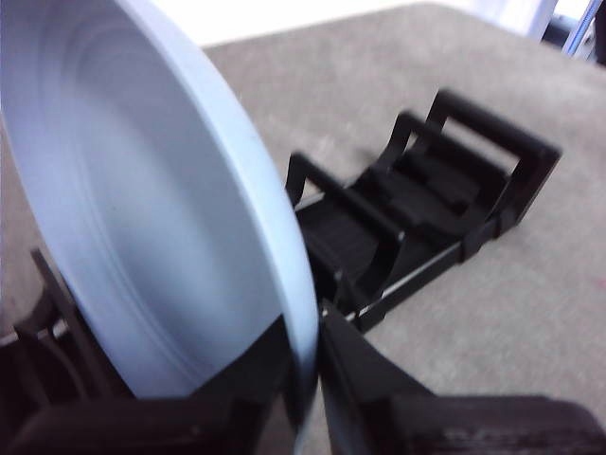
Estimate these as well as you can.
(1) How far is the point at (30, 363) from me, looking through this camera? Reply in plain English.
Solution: The camera is 22.5 centimeters from the point at (30, 363).
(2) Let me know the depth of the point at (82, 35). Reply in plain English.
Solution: I'd say 13.9 centimeters.
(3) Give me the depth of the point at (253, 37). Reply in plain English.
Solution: The depth is 60.3 centimeters.
